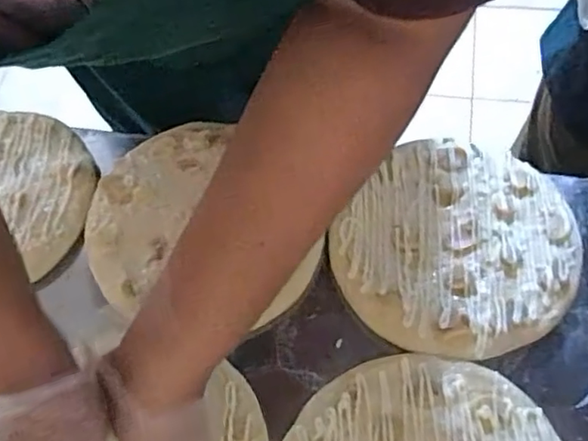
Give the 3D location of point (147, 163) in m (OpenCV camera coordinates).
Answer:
(-0.130, -0.049, 0.521)

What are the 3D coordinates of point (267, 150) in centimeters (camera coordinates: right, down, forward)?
(-1.3, -3.4, 28.9)

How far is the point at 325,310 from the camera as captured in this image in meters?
0.47

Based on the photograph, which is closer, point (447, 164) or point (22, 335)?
point (22, 335)

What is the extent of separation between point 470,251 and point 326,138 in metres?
0.23

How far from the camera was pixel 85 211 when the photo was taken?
0.51m

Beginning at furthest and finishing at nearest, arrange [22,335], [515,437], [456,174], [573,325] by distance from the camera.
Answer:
[456,174] → [573,325] → [515,437] → [22,335]

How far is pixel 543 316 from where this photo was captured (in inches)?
17.28

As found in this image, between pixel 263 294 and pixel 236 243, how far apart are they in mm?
29

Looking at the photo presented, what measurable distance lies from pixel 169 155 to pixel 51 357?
10.71 inches

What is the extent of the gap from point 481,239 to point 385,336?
0.385 feet

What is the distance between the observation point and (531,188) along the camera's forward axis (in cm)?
49.3

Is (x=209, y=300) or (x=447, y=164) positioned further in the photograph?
(x=447, y=164)

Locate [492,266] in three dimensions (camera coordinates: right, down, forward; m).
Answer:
(0.158, 0.038, 0.459)

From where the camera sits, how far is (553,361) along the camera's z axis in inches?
17.27

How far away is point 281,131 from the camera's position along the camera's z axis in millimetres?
287

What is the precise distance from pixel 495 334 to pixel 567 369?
0.07m

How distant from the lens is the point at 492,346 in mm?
428

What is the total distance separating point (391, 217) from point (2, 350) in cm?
31.9

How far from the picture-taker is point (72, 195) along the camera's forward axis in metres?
0.51

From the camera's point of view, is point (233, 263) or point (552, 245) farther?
point (552, 245)

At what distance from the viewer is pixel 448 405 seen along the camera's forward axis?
0.41 meters

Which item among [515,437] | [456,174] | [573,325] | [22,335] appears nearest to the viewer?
[22,335]
